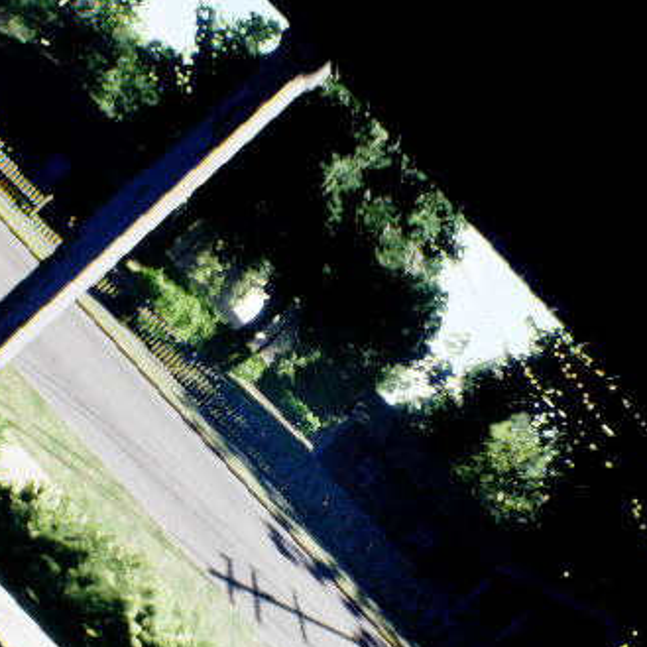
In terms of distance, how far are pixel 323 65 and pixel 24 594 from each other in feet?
15.8

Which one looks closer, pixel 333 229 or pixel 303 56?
pixel 303 56

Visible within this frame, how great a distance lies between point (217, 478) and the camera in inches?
626

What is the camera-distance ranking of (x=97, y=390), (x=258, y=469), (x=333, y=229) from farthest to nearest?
(x=333, y=229) → (x=258, y=469) → (x=97, y=390)

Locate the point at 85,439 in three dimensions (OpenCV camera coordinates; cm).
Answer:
(-393, 196, 1021)

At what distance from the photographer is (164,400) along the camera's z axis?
60.3ft

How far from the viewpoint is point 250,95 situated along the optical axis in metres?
3.54

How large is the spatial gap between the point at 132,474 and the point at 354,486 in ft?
84.2

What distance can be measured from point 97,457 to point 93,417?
198 centimetres

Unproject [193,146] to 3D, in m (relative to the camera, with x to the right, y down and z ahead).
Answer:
(-0.68, -0.90, 3.50)

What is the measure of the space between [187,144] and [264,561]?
38.0 feet

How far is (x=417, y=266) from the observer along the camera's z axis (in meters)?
43.4

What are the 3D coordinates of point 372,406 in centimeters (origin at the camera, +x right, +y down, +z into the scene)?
(298, 517, 3773)

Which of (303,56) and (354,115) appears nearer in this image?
(303,56)

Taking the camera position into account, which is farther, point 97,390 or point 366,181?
point 366,181

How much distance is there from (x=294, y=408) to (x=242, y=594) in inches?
2127

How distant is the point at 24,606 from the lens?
510 centimetres

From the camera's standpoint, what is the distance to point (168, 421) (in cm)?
1643

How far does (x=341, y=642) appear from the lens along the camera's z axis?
13208mm

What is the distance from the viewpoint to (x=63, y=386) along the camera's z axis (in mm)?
11502

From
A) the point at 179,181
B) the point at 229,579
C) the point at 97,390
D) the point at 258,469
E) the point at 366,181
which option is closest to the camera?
the point at 179,181

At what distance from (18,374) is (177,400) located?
9.96 metres

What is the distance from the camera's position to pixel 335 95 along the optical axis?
144 feet
